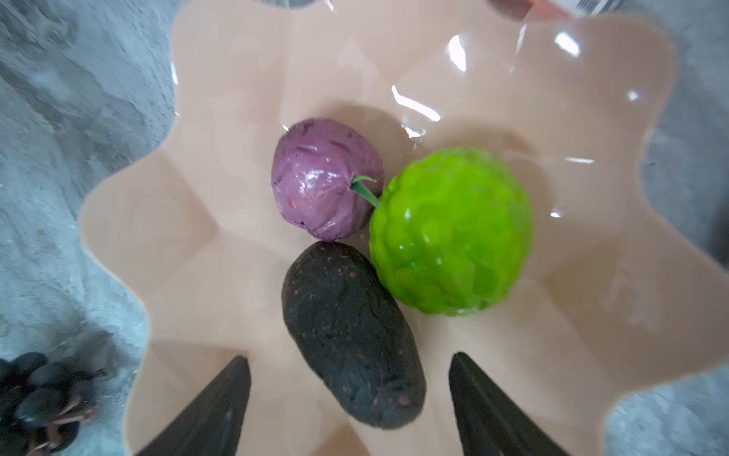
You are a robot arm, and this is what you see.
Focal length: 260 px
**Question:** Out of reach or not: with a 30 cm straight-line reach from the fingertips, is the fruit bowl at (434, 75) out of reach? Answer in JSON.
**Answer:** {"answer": false}

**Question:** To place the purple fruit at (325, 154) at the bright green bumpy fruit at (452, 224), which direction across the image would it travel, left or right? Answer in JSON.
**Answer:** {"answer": "right"}

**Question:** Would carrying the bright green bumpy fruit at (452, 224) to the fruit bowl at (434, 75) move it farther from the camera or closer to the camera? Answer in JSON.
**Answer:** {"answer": "farther"}

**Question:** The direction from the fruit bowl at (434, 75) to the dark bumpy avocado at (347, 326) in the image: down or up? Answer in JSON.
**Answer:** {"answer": "down"}

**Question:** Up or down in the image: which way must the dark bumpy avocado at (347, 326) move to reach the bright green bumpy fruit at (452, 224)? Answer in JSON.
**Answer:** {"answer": "up"}

